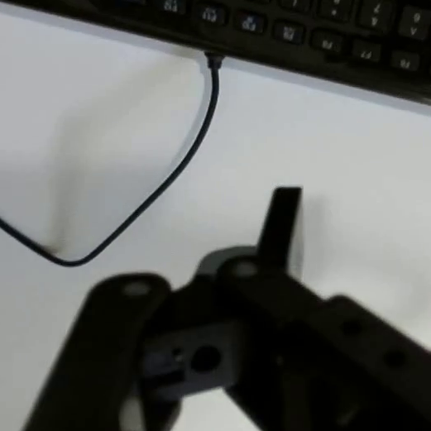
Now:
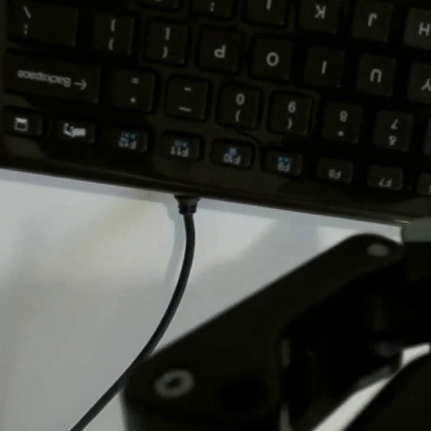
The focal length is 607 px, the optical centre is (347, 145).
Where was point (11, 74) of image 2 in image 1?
out of view
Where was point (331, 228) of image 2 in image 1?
[322, 90]
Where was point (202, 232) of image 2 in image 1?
[224, 84]
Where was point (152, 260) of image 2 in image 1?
[186, 103]
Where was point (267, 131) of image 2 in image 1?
[277, 5]
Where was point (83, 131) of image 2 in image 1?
out of view
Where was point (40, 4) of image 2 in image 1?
out of view
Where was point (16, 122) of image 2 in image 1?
out of view
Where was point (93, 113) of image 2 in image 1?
out of view
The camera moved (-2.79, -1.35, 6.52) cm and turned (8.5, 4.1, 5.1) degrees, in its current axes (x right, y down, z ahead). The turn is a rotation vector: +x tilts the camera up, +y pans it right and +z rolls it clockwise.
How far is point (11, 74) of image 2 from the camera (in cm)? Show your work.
Same point in image 1: out of view, so can't triangulate
Depth by eye ≈ 21.7 cm
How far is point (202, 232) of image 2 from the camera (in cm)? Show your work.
Same point in image 1: (224, 84)
Lens distortion: small
With the camera's turn undone = (224, 84) rotated by (-8.5, -4.1, -5.1) degrees = (177, 187)
Parallax in y = 187 - 232 = -45 px
Pixels from centre = 187 - 145 = 42 px
Depth = (focal length · move down - pixels from centre · move ahead) / parallax = (607 · (-1.35) - 42 · 6.52) / (-45) = (-819.45 - 273.84) / (-45) = -1093.29 / (-45) = 24.3 cm
